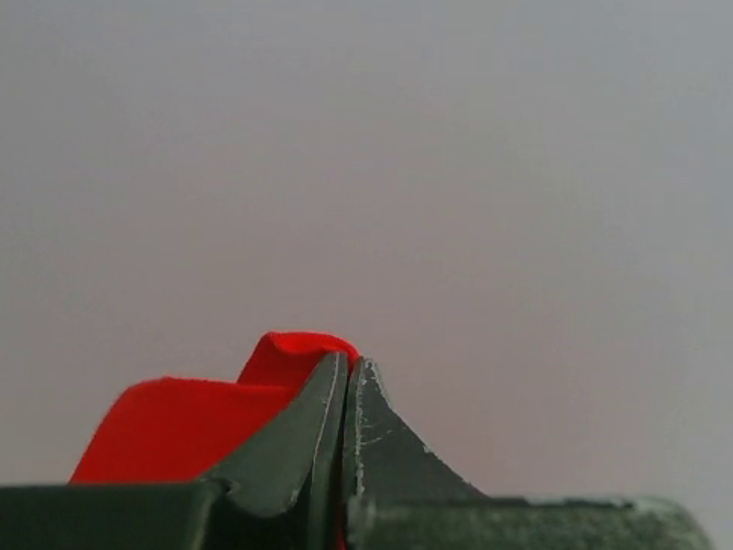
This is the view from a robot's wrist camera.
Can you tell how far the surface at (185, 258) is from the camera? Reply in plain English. Close to 0.342 m.
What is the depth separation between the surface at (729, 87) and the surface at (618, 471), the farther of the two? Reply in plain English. Estimated 0.171 m.
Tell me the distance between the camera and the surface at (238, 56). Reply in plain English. 0.295 m.
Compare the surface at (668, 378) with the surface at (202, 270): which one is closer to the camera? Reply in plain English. The closer one is the surface at (202, 270).
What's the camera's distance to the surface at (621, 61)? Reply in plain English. The depth is 0.331 m.
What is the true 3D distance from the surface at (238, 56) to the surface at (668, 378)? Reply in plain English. Roughly 0.407 m.
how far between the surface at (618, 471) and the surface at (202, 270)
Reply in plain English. roughly 0.409 m
